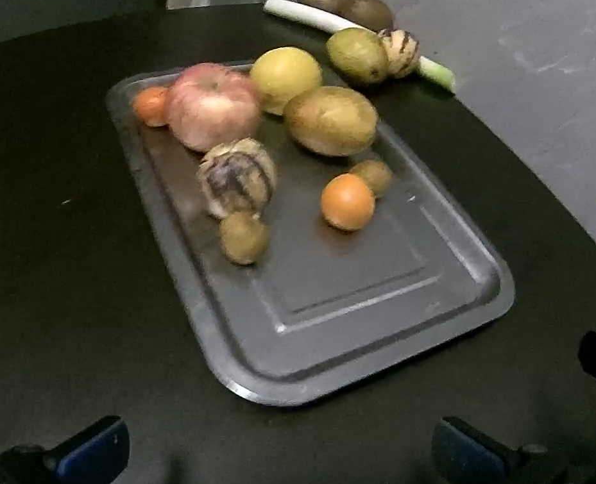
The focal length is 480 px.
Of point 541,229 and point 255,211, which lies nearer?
point 255,211

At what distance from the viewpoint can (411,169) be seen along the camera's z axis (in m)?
0.35

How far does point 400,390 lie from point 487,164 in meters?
0.25

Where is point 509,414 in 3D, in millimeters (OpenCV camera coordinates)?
(122, 95, 241)

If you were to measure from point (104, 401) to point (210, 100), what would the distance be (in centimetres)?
19.5

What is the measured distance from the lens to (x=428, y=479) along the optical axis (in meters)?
0.21

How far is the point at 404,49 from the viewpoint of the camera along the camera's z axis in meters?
0.44

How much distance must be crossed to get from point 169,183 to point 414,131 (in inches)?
8.85

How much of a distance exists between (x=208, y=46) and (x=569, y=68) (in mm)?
345

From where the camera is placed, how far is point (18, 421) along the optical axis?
0.627 ft

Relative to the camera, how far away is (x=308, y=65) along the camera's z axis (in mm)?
357

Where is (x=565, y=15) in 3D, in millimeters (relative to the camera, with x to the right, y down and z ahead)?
(233, -208, 339)

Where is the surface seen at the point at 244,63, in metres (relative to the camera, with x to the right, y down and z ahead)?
(-0.047, -0.164, 0.411)

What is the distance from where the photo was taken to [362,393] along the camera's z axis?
236mm

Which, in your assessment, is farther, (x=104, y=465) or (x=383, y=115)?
(x=383, y=115)

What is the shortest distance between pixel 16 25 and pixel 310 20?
832 mm

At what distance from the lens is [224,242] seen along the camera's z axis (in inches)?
10.32

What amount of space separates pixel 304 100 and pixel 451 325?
18.3 centimetres

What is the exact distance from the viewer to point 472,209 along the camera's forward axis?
356mm

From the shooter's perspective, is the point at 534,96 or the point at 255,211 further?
the point at 534,96

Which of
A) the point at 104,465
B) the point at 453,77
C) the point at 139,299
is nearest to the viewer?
the point at 104,465

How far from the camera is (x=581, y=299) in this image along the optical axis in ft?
1.04

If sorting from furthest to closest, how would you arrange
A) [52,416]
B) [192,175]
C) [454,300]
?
[192,175] → [454,300] → [52,416]
